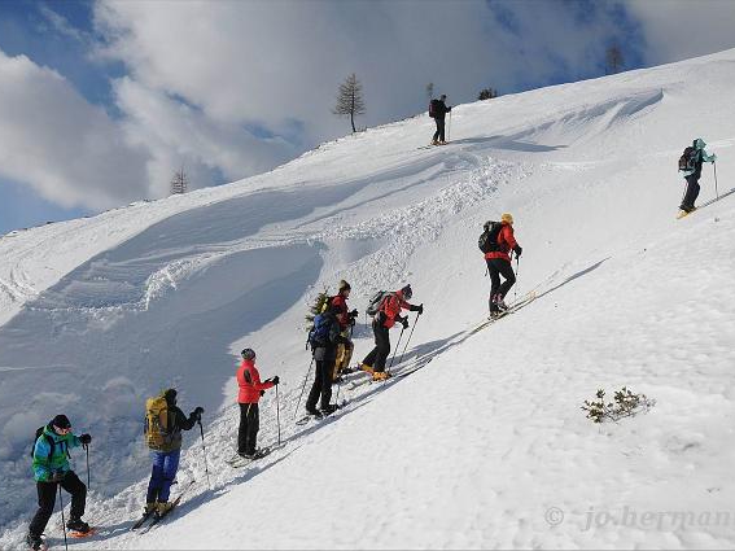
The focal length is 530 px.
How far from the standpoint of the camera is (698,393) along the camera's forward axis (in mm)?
5519

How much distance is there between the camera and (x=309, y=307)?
1662 centimetres

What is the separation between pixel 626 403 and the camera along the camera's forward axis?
18.6 feet

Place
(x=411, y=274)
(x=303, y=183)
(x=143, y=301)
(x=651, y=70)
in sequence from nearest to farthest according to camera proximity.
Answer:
1. (x=143, y=301)
2. (x=411, y=274)
3. (x=303, y=183)
4. (x=651, y=70)

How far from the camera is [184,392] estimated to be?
13.5 meters

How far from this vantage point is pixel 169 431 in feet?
31.1

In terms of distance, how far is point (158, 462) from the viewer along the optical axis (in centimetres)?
955

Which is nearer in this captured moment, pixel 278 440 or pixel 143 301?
pixel 278 440

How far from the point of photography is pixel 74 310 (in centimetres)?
1416

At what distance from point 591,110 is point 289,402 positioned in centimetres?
2307

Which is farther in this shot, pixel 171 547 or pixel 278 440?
pixel 278 440

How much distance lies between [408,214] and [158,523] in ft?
47.1

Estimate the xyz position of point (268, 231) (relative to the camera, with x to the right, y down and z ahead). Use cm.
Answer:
(-363, -163, 1935)

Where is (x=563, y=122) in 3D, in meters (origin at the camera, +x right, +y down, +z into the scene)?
(9.91, -7.76, 26.98)

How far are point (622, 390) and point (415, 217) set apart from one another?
1509cm

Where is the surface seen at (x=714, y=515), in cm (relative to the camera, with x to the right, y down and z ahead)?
(264, 182, 407)

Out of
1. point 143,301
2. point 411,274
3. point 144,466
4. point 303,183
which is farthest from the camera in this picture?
point 303,183

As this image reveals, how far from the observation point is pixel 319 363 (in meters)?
11.4

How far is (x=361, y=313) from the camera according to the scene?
16171 millimetres

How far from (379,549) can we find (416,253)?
1405 centimetres

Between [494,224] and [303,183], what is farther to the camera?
[303,183]

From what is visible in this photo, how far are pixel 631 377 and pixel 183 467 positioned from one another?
9.02m

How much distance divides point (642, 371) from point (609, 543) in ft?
9.33
